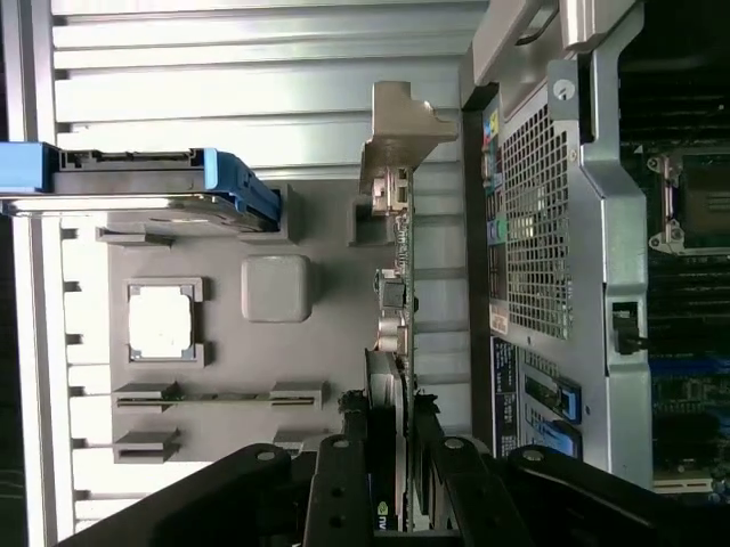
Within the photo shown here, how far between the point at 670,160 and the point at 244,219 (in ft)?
0.965

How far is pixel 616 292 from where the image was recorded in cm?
16.8

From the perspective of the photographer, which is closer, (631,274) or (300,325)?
(631,274)

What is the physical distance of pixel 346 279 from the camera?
1.087 ft

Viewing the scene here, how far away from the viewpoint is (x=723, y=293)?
1.036 ft

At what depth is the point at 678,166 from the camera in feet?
1.027

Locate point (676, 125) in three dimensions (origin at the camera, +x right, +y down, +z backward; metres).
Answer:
(0.221, -0.108, -0.314)

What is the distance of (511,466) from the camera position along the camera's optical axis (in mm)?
100

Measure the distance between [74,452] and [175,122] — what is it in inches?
10.39

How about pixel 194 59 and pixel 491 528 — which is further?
pixel 194 59

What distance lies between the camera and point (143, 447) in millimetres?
307

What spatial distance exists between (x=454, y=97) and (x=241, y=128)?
16.0cm

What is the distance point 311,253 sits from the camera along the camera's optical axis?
1.084 ft

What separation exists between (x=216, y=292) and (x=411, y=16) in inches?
9.81

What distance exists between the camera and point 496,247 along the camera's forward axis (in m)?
0.300

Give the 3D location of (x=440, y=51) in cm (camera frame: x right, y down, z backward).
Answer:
(5.7, -16.8, -33.0)

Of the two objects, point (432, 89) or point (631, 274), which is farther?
point (432, 89)
